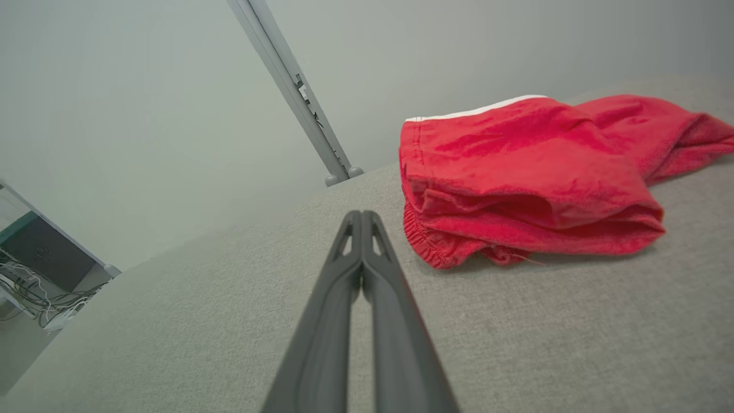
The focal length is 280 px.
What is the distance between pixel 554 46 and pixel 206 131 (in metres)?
0.84

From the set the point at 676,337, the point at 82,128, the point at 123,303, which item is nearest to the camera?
the point at 676,337

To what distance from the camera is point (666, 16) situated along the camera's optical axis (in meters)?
0.53

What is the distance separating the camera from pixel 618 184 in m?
0.16

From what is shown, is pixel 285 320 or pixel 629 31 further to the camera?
pixel 629 31

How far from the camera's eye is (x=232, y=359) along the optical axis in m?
0.24

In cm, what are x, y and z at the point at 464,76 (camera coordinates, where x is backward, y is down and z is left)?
(-62.4, -28.3, -21.8)

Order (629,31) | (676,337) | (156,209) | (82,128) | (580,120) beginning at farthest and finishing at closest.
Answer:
(156,209)
(82,128)
(629,31)
(580,120)
(676,337)

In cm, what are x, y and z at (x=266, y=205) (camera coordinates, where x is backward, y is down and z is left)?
(-86.5, 0.6, 30.3)

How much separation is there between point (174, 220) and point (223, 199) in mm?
224

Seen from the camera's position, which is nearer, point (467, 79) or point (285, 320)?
point (285, 320)

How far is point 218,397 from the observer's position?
0.22 metres

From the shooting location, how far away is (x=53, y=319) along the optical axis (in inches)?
56.41

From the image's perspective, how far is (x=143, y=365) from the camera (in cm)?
28.2

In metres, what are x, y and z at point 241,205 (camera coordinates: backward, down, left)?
(-0.872, 0.004, 0.384)

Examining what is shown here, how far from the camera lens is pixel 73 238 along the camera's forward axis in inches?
39.73

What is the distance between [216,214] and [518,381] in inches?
37.05

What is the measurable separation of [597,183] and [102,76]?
37.88 inches

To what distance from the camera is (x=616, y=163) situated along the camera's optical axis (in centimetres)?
17.6

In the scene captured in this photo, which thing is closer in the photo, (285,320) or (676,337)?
(676,337)

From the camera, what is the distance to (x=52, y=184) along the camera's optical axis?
2.820 ft

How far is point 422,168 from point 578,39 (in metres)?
0.62

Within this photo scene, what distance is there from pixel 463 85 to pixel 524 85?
0.443 ft
